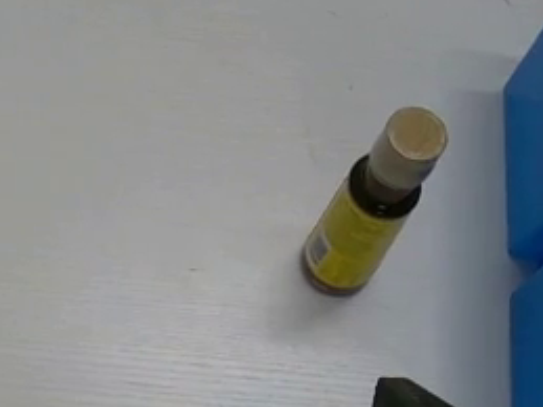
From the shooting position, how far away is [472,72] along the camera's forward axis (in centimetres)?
59.1

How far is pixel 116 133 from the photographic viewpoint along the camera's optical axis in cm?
52.6

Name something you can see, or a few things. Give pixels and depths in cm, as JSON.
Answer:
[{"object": "brown bottle", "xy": [372, 200], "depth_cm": 41.1}]

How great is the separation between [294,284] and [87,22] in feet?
0.747

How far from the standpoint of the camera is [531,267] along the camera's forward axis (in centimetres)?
53.3

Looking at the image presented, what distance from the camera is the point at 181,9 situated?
1.896 feet

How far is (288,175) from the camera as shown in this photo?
533 millimetres

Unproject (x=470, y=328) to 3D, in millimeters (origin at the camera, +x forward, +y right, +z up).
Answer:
(507, 119, -76)

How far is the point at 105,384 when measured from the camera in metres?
0.454

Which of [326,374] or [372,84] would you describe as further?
[372,84]

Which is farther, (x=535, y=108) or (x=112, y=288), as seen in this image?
(x=535, y=108)

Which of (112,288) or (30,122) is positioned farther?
(30,122)

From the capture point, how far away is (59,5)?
22.18 inches

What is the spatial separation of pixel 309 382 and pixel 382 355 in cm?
4.8

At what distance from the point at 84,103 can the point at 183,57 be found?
0.244 feet

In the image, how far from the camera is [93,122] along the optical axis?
528mm

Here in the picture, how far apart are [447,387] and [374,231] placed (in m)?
0.122

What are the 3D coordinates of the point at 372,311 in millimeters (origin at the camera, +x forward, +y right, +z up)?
(501, 60, -65)
